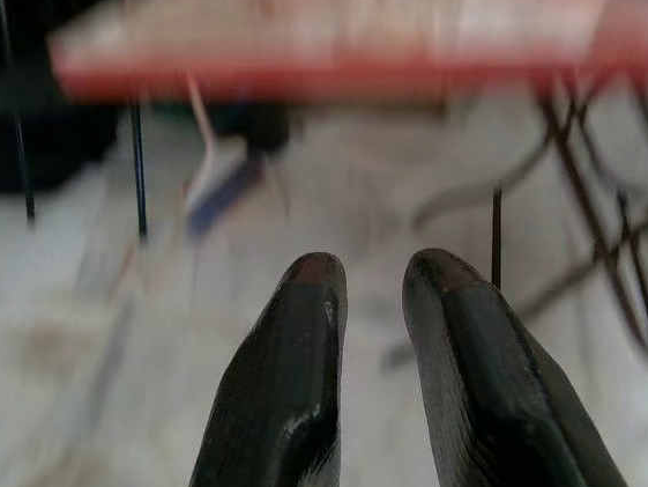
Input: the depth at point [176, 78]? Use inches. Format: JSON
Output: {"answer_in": 10.9}
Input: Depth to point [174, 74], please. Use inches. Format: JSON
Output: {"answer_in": 10.9}
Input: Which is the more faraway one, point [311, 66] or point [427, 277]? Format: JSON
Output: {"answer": "point [311, 66]"}
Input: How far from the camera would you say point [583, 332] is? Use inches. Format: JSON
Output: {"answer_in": 35.9}
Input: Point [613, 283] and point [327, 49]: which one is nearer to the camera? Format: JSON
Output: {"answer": "point [327, 49]"}
